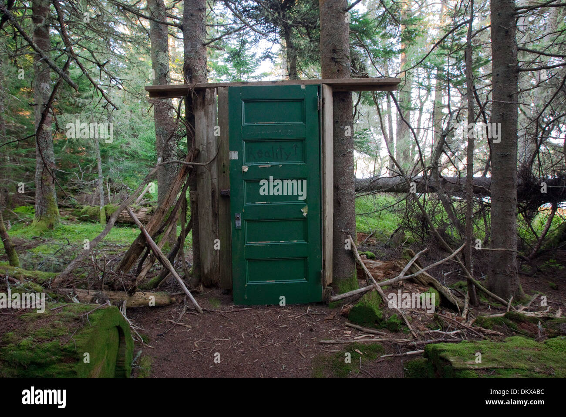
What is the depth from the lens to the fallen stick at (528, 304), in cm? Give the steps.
Opposite edges: (517, 311), (538, 295)
Physical size across the line of sight: about 41.9 cm
Apparent size = sqrt((538 - 517)^2 + (311 - 295)^2) = 26 px
Focal length: about 320 px
Depth = focal length * physical size / apparent size = 320 * 41.9 / 26 = 515.7 cm
